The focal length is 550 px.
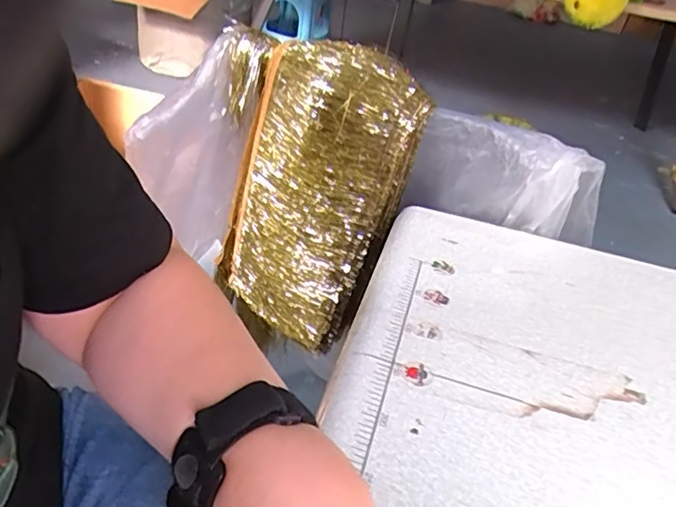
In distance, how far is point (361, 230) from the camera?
2.162ft

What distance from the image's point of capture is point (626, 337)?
508mm

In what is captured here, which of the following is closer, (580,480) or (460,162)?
(580,480)

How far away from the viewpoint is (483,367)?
45.7 cm

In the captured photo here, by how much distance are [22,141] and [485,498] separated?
339mm

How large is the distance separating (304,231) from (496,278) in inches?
9.62

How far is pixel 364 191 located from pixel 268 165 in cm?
13.6

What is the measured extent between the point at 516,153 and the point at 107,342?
43.8 centimetres

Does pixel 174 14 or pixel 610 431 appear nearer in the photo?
pixel 610 431

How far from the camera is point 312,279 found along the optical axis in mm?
716

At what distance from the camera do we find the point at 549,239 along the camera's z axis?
0.620m

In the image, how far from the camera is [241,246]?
2.512 feet

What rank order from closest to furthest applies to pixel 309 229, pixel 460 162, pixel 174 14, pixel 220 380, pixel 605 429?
pixel 220 380 < pixel 605 429 < pixel 460 162 < pixel 309 229 < pixel 174 14

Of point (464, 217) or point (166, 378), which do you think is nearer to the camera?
point (166, 378)

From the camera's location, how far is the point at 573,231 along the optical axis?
0.634 m

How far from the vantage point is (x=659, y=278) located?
1.944 ft

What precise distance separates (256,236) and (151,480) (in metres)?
0.369

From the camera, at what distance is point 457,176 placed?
62.5cm

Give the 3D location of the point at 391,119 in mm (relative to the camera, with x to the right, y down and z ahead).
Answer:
(57, -143, 595)

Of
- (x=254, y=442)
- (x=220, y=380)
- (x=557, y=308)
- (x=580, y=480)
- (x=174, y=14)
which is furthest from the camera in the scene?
(x=174, y=14)

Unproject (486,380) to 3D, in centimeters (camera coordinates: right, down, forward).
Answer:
(11.7, 10.0, 44.6)

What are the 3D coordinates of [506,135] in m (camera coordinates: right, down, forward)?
(0.172, -0.122, 0.583)

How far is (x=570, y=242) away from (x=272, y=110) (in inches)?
14.69
